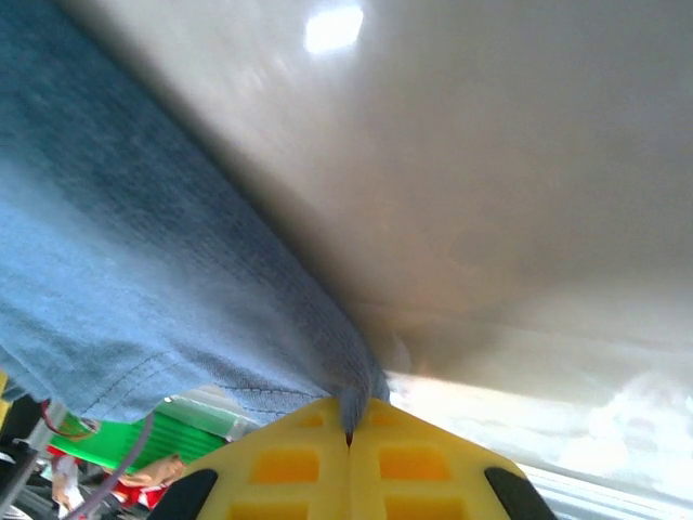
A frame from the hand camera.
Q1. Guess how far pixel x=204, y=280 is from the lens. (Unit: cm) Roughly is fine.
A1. 6 cm

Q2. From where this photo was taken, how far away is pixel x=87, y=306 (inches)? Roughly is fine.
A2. 4 in

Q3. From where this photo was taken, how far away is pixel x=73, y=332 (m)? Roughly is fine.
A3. 0.11 m

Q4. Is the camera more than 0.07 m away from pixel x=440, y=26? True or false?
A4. False

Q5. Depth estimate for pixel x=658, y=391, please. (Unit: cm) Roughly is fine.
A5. 6 cm

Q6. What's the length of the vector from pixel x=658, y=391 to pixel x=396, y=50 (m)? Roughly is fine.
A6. 0.06 m

